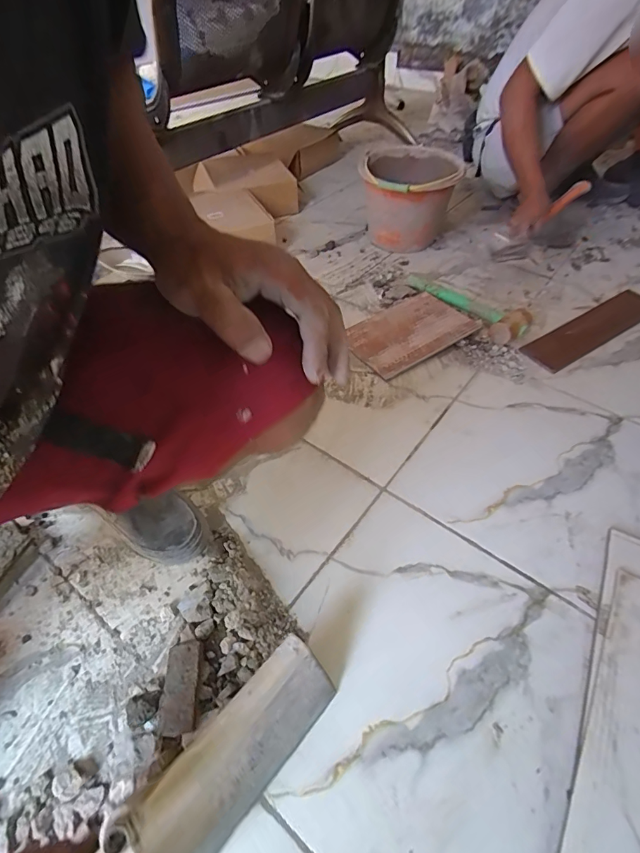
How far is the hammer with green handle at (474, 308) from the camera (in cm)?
97.5
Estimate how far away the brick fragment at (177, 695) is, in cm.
48.9
